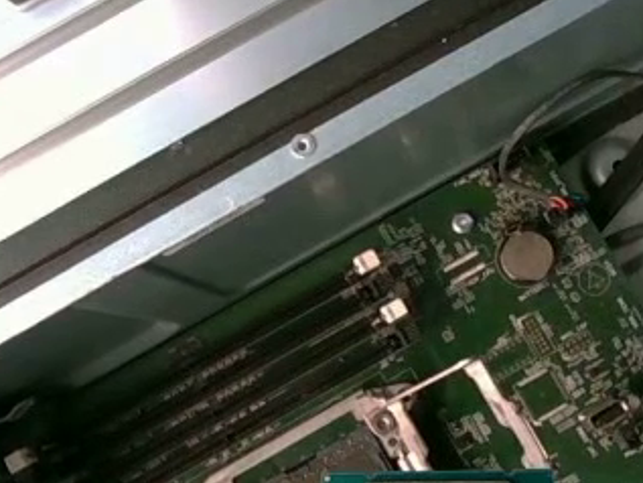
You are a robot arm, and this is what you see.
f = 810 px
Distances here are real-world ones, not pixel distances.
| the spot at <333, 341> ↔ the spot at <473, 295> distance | 6 cm. |
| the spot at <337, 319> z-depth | 31 cm. |
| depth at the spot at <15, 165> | 35 cm. |
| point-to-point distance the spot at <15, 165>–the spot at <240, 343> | 12 cm. |
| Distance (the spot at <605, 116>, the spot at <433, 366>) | 12 cm. |
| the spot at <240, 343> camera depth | 31 cm. |
